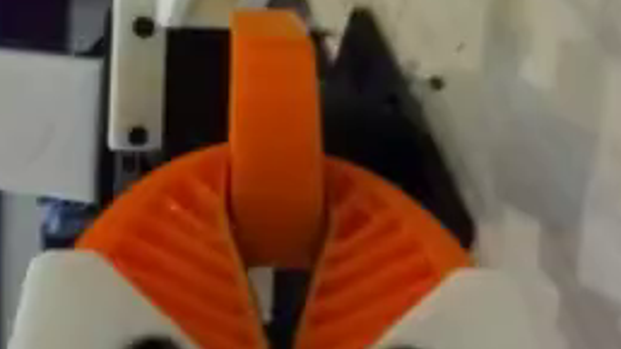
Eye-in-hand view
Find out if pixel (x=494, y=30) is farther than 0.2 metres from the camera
Yes.
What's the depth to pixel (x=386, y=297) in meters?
Roughly 0.164 metres.
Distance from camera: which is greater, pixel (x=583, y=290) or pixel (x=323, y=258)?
Pixel (x=583, y=290).
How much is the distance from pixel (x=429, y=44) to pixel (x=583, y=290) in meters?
Roughly 0.183 metres.
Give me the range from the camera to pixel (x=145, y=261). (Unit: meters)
Roughly 0.166 metres.
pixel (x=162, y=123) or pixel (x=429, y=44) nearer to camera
Pixel (x=162, y=123).
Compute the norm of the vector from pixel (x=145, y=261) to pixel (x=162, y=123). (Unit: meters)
Roughly 0.160 metres.
